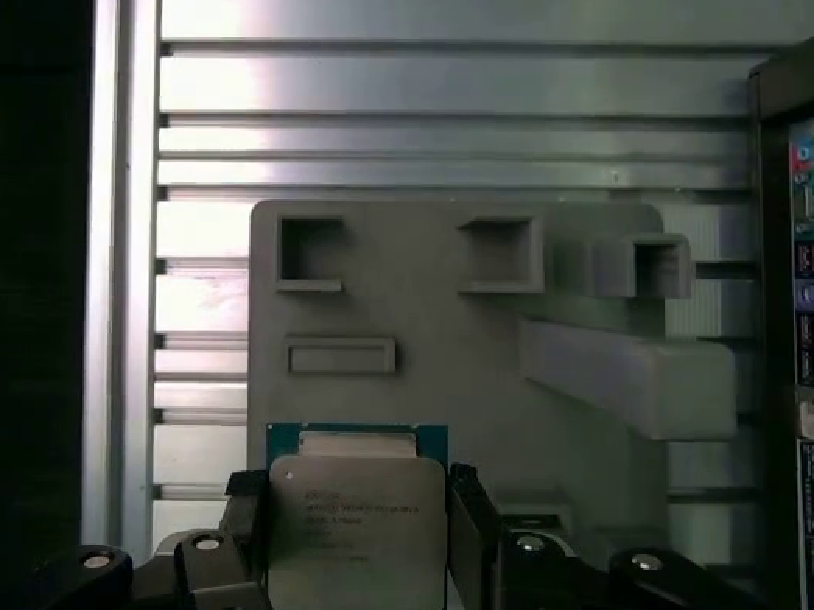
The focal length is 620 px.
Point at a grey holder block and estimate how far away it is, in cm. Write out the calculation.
Location: (671, 389)
Endpoints: (622, 420), (632, 336)
Size in pixels = √((632 − 622)² + (420 − 336)²) = 85 px
Physical size ≈ 2.7 cm
Distance from the camera = focal length × physical size ÷ size in pixels = 620 × 2.7 ÷ 85 = 19.7 cm
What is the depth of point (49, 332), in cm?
116.7
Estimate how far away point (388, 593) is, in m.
0.15
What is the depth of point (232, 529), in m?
0.12
